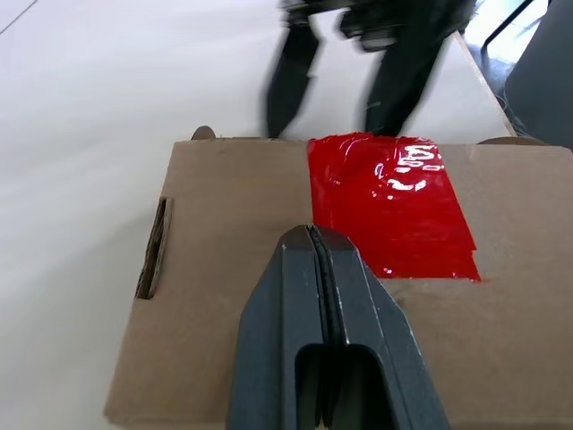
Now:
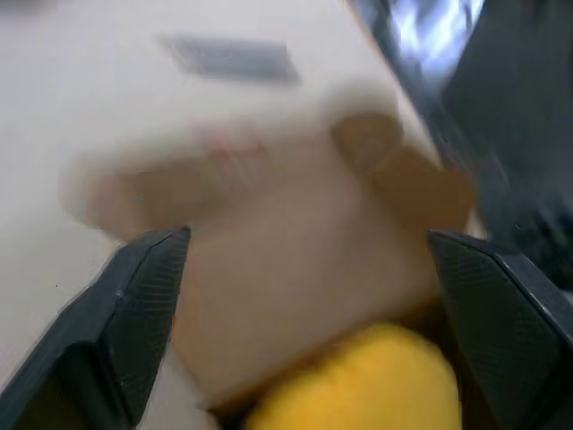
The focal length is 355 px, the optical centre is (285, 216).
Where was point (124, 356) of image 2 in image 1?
on the gripper
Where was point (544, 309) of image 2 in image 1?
on the gripper
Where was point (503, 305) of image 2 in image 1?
on the gripper
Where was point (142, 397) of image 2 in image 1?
on the gripper
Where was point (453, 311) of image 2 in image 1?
on the gripper
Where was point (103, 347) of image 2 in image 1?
on the gripper
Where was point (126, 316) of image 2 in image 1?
on the gripper
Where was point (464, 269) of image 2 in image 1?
on the gripper
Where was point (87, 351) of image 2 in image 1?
on the gripper
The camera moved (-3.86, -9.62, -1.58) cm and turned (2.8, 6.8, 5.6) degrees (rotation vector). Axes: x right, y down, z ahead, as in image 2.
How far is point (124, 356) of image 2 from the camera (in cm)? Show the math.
Match in image 1: it moves with the camera, so can't triangulate
Depth ~ 6.3 cm
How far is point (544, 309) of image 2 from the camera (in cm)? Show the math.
Match in image 1: it moves with the camera, so can't triangulate
Depth ~ 6.1 cm
